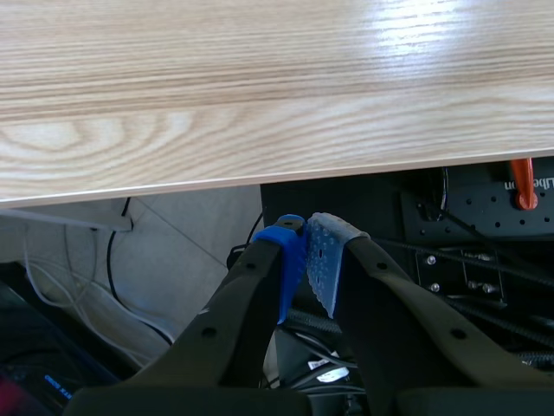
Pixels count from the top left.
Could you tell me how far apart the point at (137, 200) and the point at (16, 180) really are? 794 mm
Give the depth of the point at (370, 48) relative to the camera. 168 mm
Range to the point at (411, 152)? 165 mm
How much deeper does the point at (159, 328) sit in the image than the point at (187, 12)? 714 mm
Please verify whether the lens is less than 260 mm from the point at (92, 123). yes
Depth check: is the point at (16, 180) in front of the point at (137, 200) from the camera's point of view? yes
